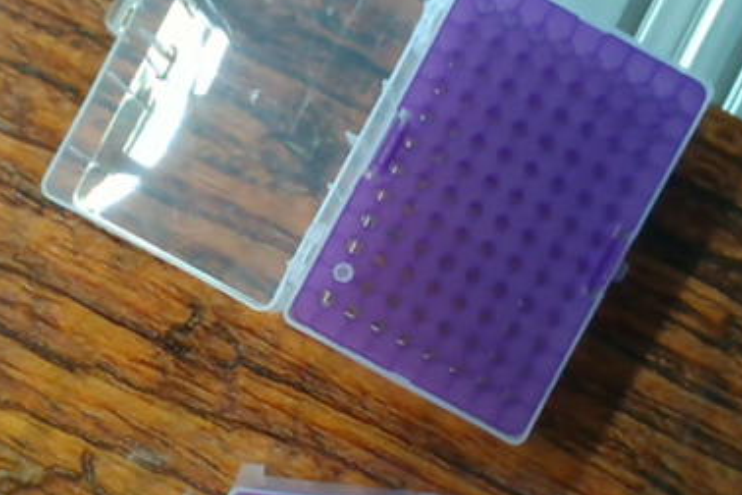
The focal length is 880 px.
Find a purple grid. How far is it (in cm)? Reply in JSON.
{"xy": [499, 203], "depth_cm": 26.4}
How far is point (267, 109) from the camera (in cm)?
30.5
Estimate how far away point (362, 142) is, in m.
0.266
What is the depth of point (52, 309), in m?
0.306
